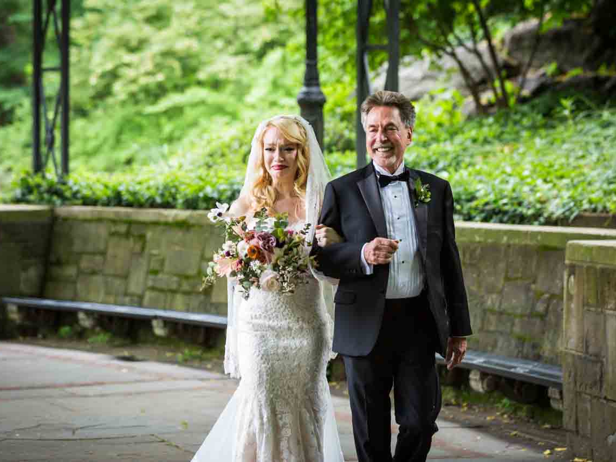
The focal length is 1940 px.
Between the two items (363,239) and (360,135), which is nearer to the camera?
(363,239)

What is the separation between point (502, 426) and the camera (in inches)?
485

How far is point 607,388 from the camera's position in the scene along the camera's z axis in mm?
10159

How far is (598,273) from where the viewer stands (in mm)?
10255

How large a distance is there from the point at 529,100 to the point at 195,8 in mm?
17972

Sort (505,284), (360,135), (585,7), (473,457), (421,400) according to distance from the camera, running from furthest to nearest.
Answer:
(585,7), (360,135), (505,284), (473,457), (421,400)

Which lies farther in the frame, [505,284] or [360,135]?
[360,135]

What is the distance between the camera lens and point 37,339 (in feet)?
65.3

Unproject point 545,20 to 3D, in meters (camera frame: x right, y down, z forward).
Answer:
(3.26, -2.88, 26.57)

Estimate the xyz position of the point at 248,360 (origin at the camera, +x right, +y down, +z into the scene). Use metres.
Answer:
(-0.26, 0.57, 8.56)

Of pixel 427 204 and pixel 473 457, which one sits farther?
pixel 473 457

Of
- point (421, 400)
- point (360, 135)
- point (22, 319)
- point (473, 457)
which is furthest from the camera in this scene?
point (22, 319)

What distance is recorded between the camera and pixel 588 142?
1902 centimetres

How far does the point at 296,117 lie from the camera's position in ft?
29.1

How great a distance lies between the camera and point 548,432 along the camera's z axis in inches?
474

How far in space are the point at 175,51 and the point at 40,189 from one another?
71.2 feet

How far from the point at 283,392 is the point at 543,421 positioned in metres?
4.26

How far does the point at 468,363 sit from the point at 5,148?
37.8 metres

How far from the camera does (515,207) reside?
47.2ft

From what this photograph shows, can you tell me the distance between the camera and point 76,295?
19.9 m

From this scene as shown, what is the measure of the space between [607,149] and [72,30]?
96.1 feet

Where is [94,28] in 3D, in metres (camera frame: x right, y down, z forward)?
(-4.97, -4.71, 45.05)

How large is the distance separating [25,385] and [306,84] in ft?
11.1
